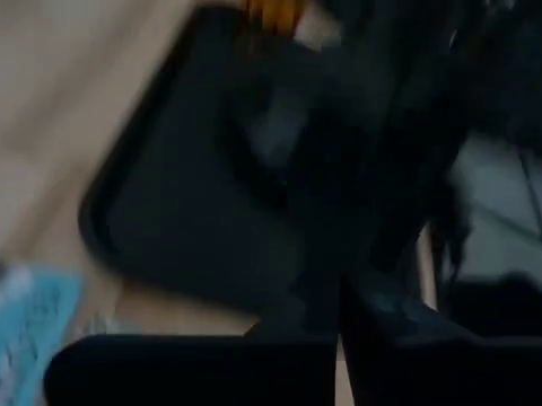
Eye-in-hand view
Q: Measure how far the spot at pixel x=138, y=20 and the spot at pixel x=19, y=87 are from each other.
a) 10.9 inches
b) 7.0 inches
A: b)
Q: Guess how far the spot at pixel x=19, y=87 is from the lens.
a) 8.6 inches
b) 14.4 inches
c) 3.1 inches
d) 5.2 inches
A: b)
Q: What's the camera depth reading for the spot at pixel x=10, y=247?
a) 22.1 inches
b) 11.5 inches
A: b)
Q: Where along the depth axis is the spot at pixel x=157, y=70, counting from the camera?
a) 17.3 inches
b) 36.6 inches
c) 8.2 inches
d) 77.4 inches
A: a)
